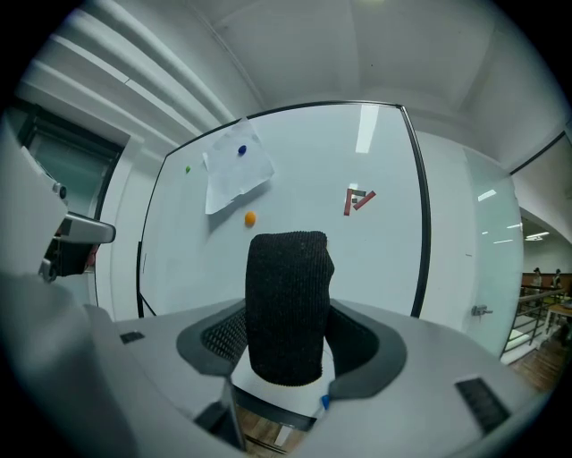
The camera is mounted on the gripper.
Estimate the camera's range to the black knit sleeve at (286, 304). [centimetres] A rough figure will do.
8 cm
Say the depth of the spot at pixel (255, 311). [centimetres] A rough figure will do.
9 cm
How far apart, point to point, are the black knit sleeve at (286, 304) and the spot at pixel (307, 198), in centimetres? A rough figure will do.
23 cm
